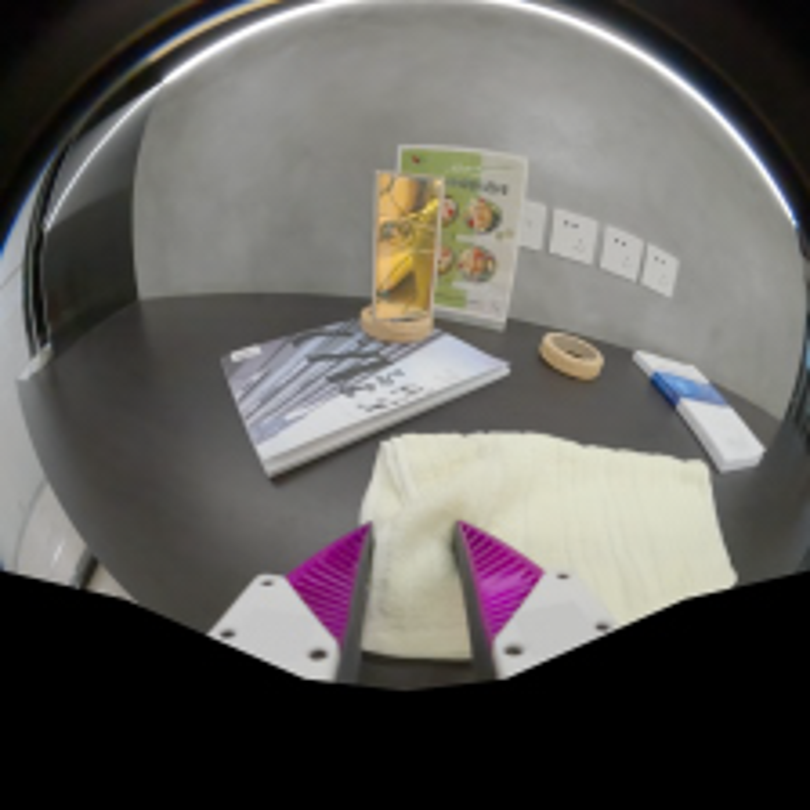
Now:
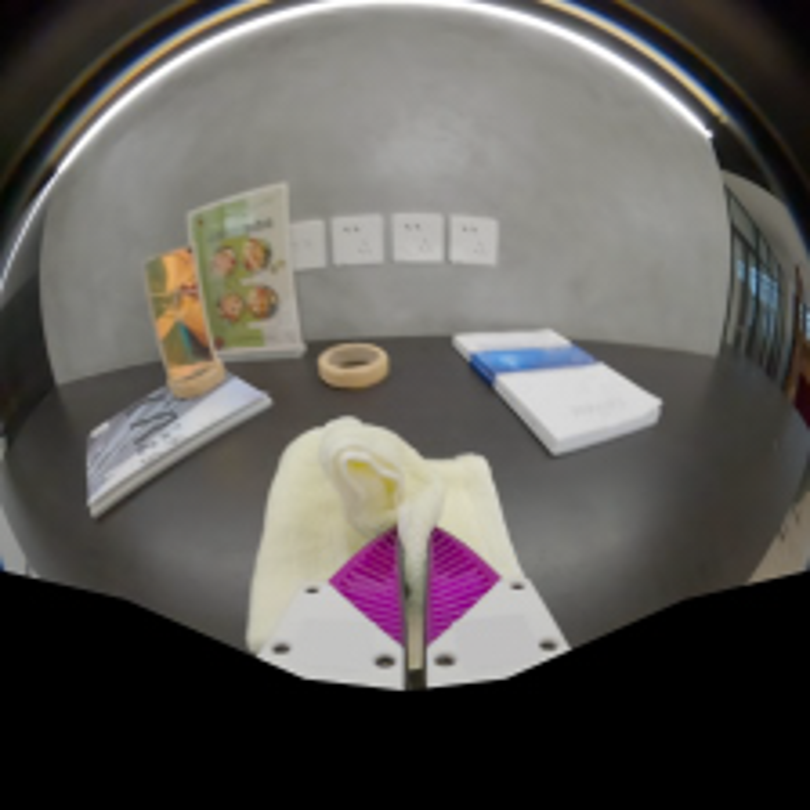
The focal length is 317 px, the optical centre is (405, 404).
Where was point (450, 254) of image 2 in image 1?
[641, 277]
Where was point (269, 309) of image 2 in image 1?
[482, 273]
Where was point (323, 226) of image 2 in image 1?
[546, 212]
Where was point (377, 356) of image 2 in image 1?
[592, 353]
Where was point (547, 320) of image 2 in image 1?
[692, 356]
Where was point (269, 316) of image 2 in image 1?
[481, 281]
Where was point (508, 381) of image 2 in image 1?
[690, 405]
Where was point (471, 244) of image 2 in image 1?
[658, 273]
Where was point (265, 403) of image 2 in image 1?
[504, 371]
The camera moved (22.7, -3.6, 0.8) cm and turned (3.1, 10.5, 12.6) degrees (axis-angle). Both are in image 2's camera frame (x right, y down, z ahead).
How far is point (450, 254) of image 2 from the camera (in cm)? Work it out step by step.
Match in image 1: (641, 277)
Lens distortion: too large to triangulate
Depth ≈ 52.0 cm
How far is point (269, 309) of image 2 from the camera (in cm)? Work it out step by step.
Match in image 1: (482, 273)
Lens distortion: too large to triangulate
Depth ≈ 49.9 cm
